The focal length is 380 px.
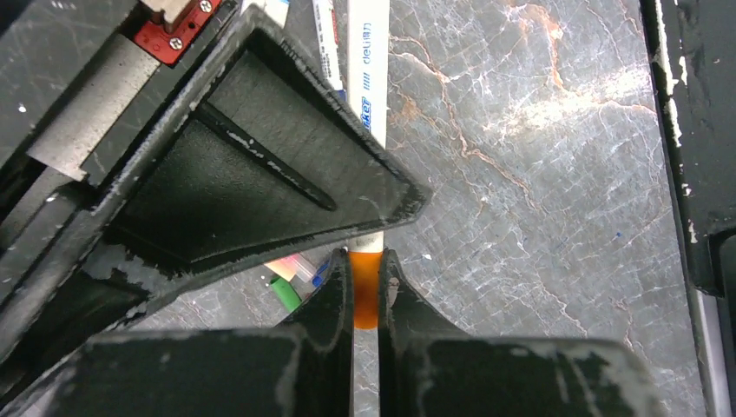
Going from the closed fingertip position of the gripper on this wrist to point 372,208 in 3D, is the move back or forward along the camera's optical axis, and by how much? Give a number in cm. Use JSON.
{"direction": "back", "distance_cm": 2.9}

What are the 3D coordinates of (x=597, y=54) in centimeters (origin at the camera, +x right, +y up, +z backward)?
(12.7, 8.8, -21.2)

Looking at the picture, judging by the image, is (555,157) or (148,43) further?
(555,157)

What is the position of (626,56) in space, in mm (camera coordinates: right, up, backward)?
(143, 87, -210)

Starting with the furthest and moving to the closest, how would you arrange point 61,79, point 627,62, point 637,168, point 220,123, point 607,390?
point 637,168 → point 627,62 → point 220,123 → point 61,79 → point 607,390

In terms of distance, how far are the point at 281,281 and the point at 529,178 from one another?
19.4 centimetres

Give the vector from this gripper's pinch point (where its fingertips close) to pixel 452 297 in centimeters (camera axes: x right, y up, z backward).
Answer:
(6.2, -4.8, -13.6)

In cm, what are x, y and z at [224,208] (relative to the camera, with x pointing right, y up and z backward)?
(-3.9, 0.0, -9.8)

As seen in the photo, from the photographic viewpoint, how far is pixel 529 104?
8.91 inches

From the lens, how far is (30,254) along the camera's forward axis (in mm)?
69

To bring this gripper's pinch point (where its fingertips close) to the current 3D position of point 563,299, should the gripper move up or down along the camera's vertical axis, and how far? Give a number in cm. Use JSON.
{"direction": "down", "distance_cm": 4.7}

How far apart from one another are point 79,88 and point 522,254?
0.258 m

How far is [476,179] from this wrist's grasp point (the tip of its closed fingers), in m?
0.127

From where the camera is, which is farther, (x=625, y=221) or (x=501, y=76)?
(x=625, y=221)

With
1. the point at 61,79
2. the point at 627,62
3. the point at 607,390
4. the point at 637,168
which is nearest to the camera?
the point at 607,390

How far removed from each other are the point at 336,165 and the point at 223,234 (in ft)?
0.121

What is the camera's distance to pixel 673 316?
268mm

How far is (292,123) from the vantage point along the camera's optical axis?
0.332 ft

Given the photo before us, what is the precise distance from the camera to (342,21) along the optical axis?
0.221 m

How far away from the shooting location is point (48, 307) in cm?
8.1

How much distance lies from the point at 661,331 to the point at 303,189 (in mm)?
302

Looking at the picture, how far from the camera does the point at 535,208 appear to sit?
25.0 centimetres

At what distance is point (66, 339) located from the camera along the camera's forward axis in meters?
0.080

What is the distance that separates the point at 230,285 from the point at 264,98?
247mm

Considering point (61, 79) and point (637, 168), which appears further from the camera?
point (637, 168)

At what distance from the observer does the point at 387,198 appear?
12.2 cm
